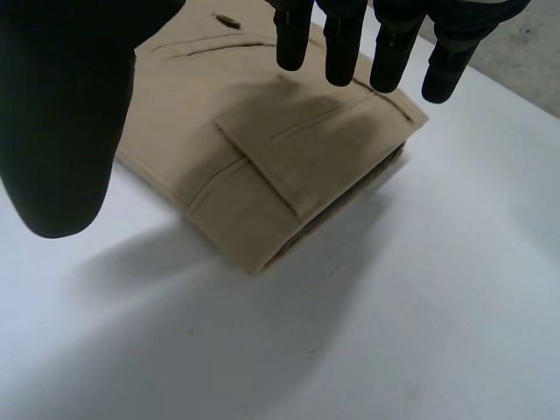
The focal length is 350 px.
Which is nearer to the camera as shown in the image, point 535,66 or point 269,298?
point 269,298

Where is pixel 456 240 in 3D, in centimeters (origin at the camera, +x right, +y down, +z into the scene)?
(11.4, 2.1, 21.7)

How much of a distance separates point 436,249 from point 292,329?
111mm

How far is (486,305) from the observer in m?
0.186

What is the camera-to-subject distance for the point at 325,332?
14.5 centimetres

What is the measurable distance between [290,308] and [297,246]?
0.033m

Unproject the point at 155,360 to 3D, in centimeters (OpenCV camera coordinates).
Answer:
(-4.2, 5.3, 11.8)

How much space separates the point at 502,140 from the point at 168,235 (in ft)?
1.226

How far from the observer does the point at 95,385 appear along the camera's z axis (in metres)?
0.108

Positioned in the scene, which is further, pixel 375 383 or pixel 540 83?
pixel 540 83

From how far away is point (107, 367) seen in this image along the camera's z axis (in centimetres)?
11.3

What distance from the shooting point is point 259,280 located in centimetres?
15.2

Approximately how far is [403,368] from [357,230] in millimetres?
74

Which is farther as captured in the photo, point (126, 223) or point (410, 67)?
point (410, 67)

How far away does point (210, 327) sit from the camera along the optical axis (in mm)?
131

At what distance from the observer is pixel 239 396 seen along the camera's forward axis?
11.8cm

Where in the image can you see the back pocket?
[305, 149]

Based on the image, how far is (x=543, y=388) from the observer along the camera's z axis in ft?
0.528
